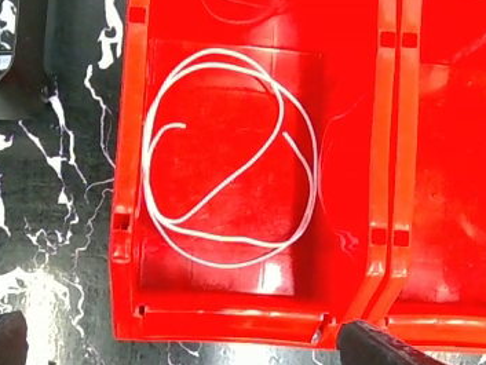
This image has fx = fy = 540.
the red tray at x=315, y=19 sideways distance from gripper (centimeters)	right: 6.3
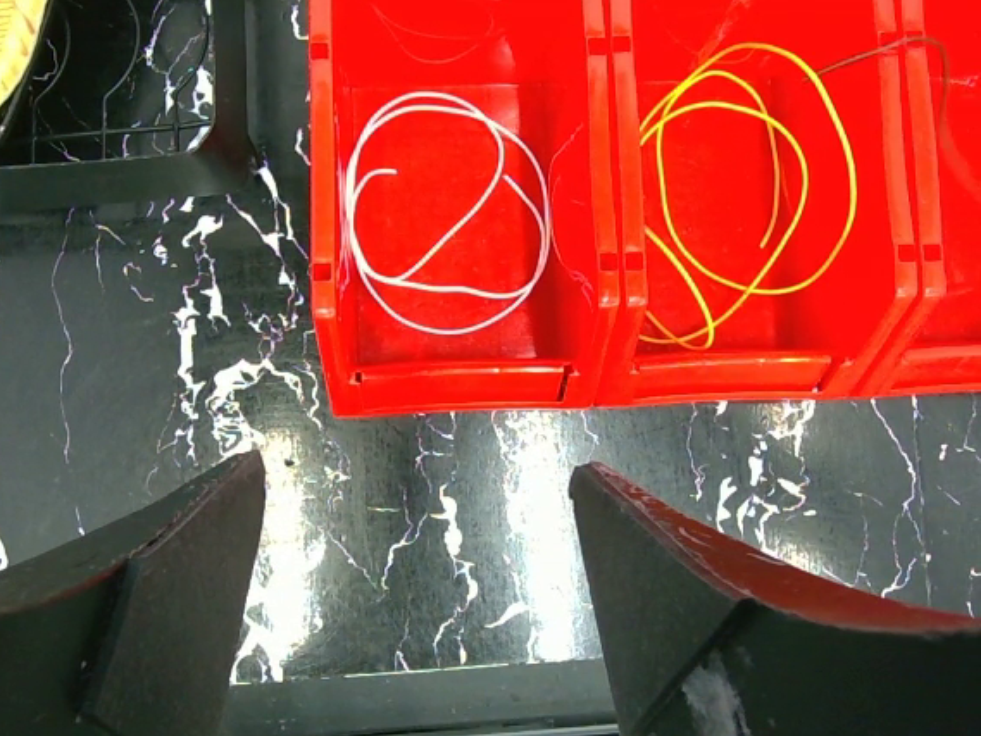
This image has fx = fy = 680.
the red tray at x=504, y=38 sideways distance from gripper (centimeters)	right: 3.3
